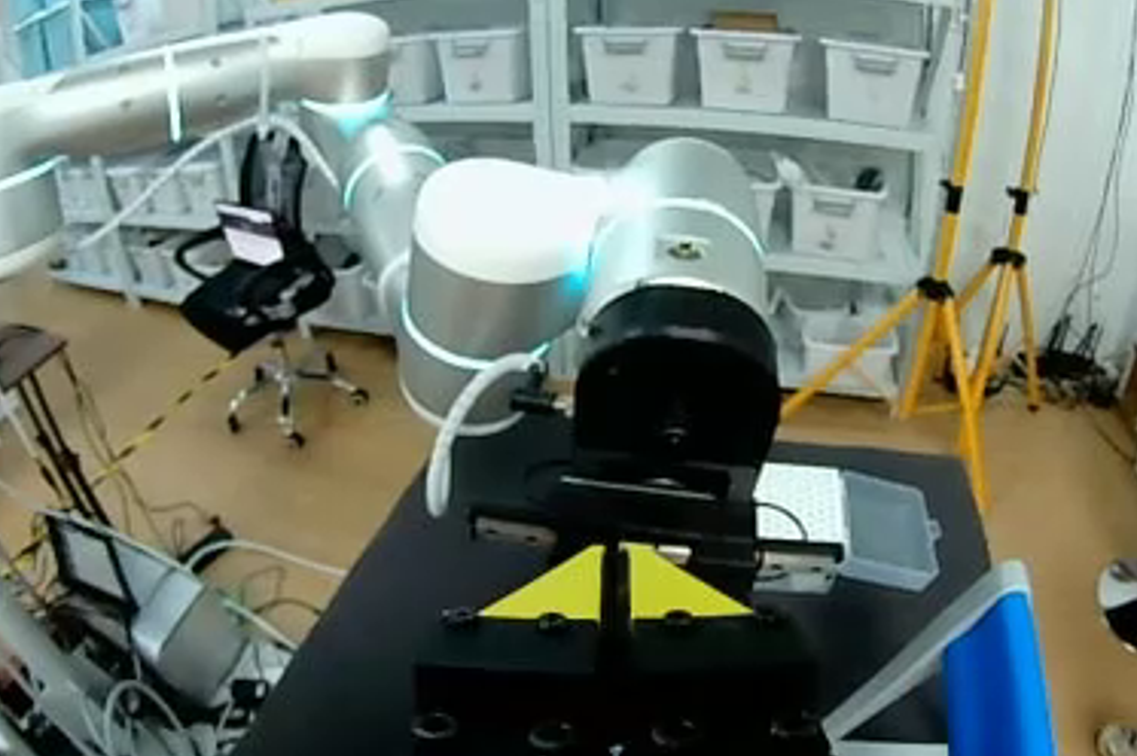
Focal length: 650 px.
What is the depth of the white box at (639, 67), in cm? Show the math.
Actual size: about 25.1 cm
Edges: (586, 67), (675, 67)
Size in the image = 675 - 586 = 89 px
Depth = focal length * actual size / size in the image = 650 * 25.1 / 89 = 183.3 cm
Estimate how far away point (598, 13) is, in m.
2.058
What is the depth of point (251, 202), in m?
1.900
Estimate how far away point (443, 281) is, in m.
0.345
